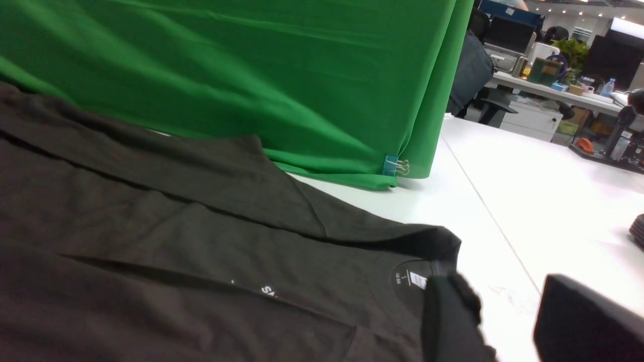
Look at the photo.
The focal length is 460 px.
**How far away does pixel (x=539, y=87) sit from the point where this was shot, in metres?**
3.041 m.

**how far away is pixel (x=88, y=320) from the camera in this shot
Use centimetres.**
33.1 cm.

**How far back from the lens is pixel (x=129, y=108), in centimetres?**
67.6 cm.

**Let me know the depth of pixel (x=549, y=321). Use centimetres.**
10.5 cm.

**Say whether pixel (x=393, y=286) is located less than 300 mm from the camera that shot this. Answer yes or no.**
No.

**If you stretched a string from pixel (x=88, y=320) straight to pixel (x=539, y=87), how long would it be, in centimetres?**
321.8 cm.

